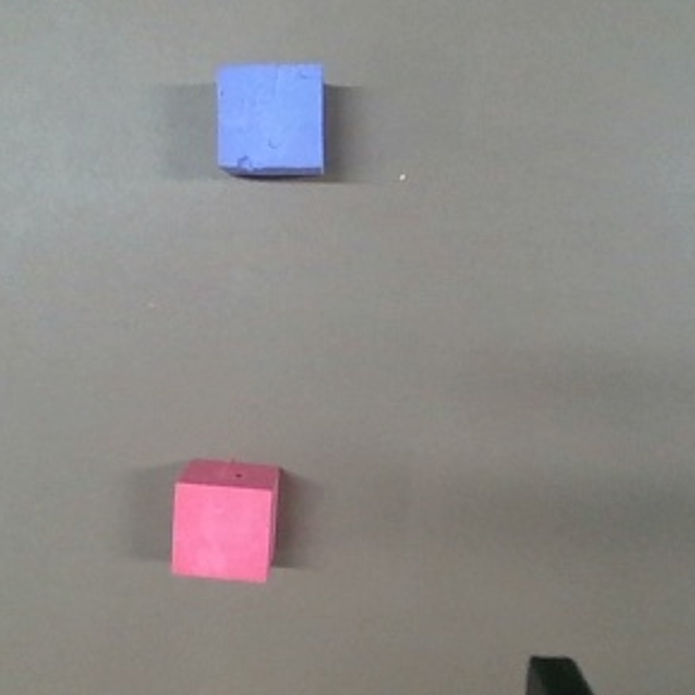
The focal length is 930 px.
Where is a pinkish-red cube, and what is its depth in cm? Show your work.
Location: (226, 521)
Opposite edges: (173, 517), (276, 524)
Size in the image = sqrt((276 - 173)^2 + (524 - 517)^2) = 103 px
True size: about 6.3 cm
Distance from the camera = focal length * true size / size in the image = 930 * 6.3 / 103 = 56.9 cm
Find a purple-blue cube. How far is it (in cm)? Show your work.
Location: (272, 123)
Opposite edges: (272, 63), (272, 176)
Size in the image = 176 - 63 = 113 px
True size: about 6.4 cm
Distance from the camera = focal length * true size / size in the image = 930 * 6.4 / 113 = 52.7 cm
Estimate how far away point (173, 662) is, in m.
0.64
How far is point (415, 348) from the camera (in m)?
0.61
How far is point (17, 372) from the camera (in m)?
0.62
